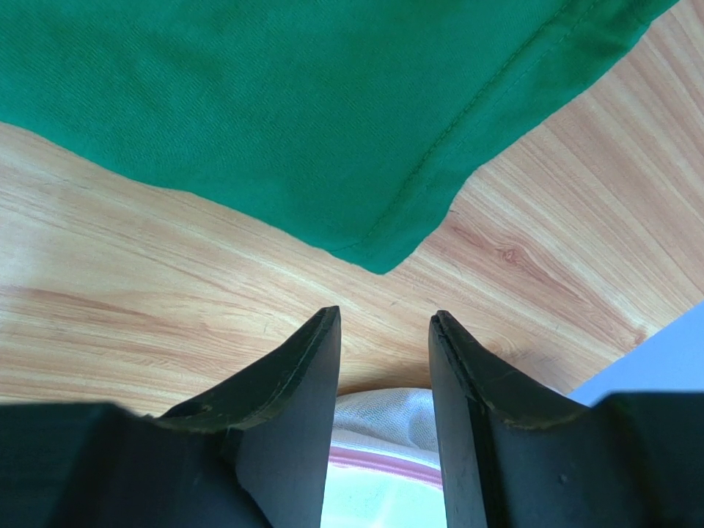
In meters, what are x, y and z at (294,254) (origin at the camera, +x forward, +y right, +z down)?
(0.167, -0.020, -0.003)

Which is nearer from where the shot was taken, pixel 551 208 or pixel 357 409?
pixel 551 208

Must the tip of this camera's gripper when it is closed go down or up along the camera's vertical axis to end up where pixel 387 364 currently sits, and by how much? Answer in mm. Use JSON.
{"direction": "down", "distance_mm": 32}

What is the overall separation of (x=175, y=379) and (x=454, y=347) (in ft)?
0.45

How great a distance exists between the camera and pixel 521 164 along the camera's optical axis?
0.527 feet

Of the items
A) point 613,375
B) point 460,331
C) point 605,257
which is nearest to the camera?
point 460,331

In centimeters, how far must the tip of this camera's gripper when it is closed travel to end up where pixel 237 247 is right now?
5.4

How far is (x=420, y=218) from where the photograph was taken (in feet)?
0.53

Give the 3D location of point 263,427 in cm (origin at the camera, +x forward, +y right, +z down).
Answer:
(6.4, -1.2, 2.2)

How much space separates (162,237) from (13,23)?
0.07 metres

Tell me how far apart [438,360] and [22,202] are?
11.9cm

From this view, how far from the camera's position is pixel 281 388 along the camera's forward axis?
0.09 meters

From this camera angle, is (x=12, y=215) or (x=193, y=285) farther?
(x=193, y=285)

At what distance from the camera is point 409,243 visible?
0.17 m

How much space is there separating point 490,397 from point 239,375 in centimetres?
4.8

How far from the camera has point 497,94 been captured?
0.14 meters

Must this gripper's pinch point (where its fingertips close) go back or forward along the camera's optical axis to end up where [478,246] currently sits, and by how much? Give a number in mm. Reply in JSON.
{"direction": "forward", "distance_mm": 35}

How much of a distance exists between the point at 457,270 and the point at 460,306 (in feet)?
0.08

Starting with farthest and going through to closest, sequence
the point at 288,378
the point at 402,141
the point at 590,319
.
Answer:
1. the point at 590,319
2. the point at 402,141
3. the point at 288,378

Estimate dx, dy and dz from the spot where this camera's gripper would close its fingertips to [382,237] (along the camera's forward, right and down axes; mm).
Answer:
(13, 1, -26)

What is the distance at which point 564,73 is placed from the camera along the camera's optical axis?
0.446 feet

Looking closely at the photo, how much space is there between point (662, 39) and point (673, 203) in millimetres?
81

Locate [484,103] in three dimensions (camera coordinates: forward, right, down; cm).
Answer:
(13.7, 3.9, -4.7)

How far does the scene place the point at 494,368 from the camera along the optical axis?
0.09m

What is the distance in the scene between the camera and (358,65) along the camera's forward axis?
0.404ft

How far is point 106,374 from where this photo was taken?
18.9 cm

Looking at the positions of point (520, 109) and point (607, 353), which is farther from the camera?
point (607, 353)
